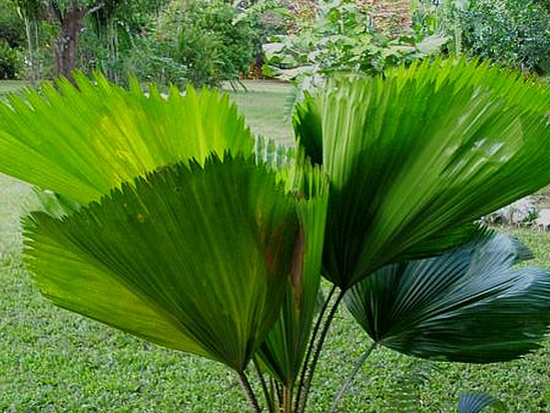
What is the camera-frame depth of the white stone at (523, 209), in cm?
452.3
